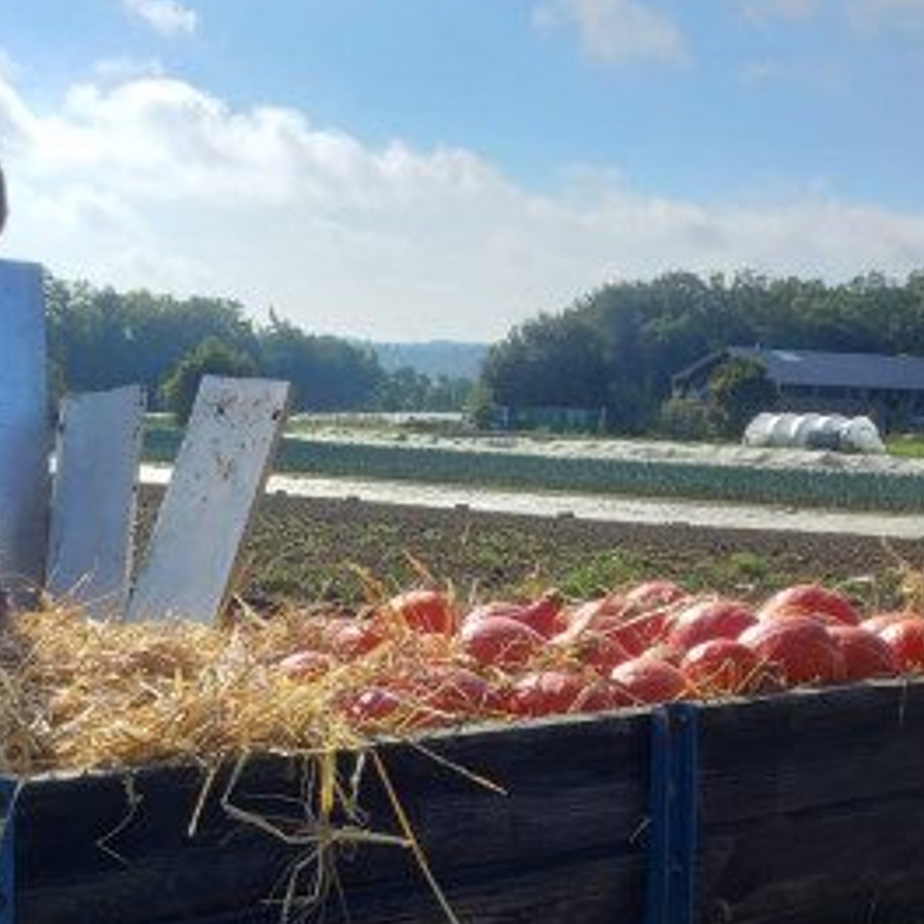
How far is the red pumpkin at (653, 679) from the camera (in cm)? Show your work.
Edges: (611, 679), (687, 680)
Physical size ≈ 11.8 cm
Size in pixels = √((687 - 611)² + (680 - 679)²) = 76 px
Focal length ≈ 1530 px
Depth = focal length · physical size / size in pixels = 1530 · 11.8 / 76 = 237.6 cm
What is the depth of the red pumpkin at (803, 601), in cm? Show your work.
Edges: (759, 608), (860, 617)
Physical size ≈ 19.7 cm
Size in pixels = √((860 - 759)² + (617 - 608)²) = 101 px
Depth = focal length · physical size / size in pixels = 1530 · 19.7 / 101 = 298.4 cm
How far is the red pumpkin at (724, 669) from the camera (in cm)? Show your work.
Edges: (681, 666), (758, 666)
Physical size ≈ 12.2 cm
Size in pixels = 758 - 681 = 77 px
Depth = focal length · physical size / size in pixels = 1530 · 12.2 / 77 = 242.4 cm
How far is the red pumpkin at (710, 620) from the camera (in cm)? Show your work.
Edges: (666, 635), (754, 611)
Physical size ≈ 16.6 cm
Size in pixels = √((754 - 666)² + (635 - 611)²) = 91 px
Depth = focal length · physical size / size in pixels = 1530 · 16.6 / 91 = 279.1 cm
